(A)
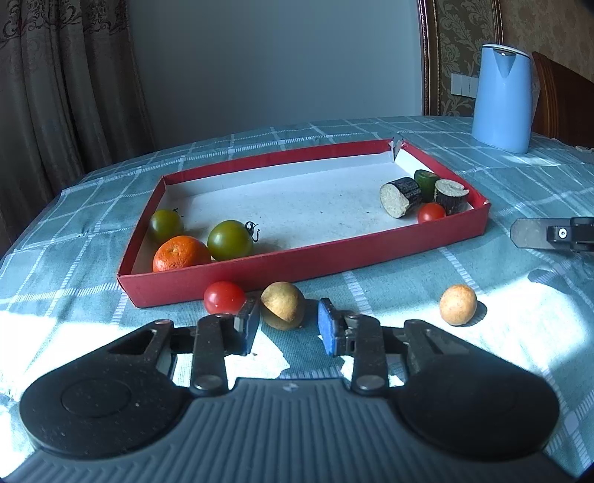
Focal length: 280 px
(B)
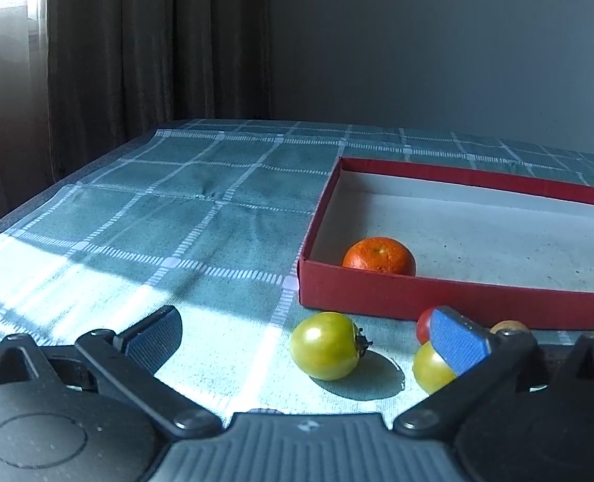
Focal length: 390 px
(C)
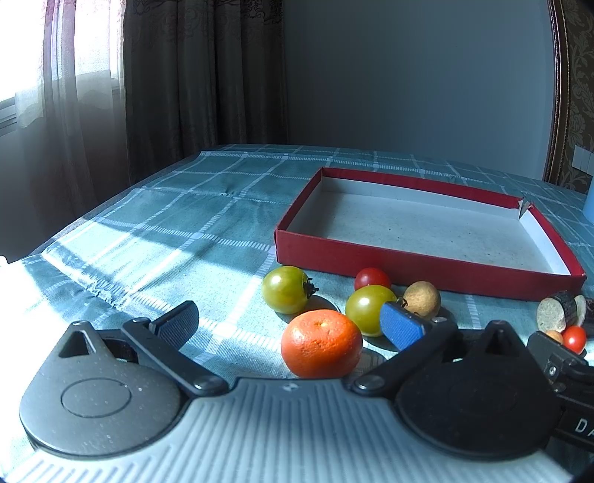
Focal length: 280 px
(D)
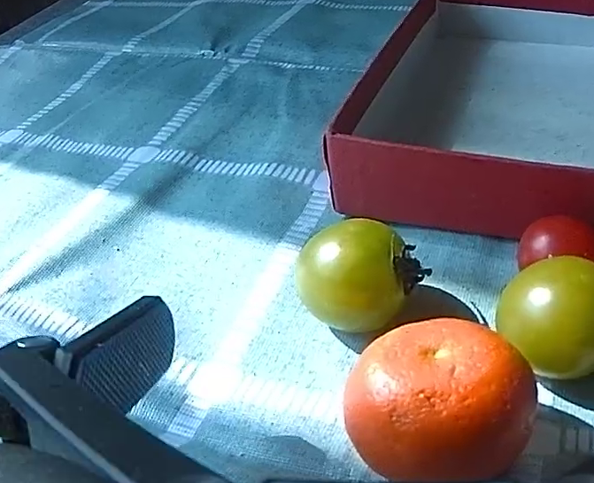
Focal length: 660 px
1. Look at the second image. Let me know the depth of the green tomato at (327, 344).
0.170 metres
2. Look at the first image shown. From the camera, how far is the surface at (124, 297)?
0.196 metres
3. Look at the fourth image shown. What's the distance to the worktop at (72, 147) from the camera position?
0.308 metres
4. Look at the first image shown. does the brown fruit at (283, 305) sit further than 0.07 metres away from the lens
yes
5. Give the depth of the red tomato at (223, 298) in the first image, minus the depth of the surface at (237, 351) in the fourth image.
-0.030 metres
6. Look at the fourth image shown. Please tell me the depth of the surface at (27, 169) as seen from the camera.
0.295 metres
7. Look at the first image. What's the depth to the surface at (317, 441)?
0.042 metres
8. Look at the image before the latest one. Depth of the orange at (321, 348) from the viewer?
0.129 metres
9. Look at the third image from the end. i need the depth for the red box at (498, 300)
0.194 metres
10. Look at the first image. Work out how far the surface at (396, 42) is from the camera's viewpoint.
0.863 metres
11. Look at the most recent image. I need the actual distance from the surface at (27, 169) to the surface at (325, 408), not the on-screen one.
0.197 metres
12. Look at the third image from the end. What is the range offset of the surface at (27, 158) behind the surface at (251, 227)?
0.318 metres
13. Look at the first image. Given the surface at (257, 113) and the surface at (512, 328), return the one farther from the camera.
the surface at (257, 113)
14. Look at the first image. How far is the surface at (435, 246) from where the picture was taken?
0.208 metres
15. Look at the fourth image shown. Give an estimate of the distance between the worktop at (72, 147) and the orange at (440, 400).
0.235 metres
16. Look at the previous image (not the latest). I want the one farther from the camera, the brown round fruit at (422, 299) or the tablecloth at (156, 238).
the tablecloth
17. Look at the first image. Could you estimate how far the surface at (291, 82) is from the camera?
1.024 metres
